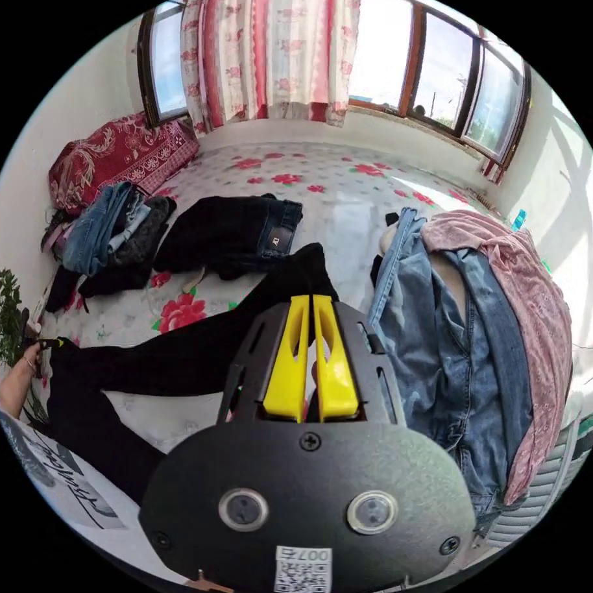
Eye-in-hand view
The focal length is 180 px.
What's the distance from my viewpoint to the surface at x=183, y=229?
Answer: about 44.0 cm
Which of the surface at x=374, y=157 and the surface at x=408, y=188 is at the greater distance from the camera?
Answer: the surface at x=374, y=157
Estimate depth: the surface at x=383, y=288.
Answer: about 39.5 cm
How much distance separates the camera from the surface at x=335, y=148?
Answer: about 113.9 cm
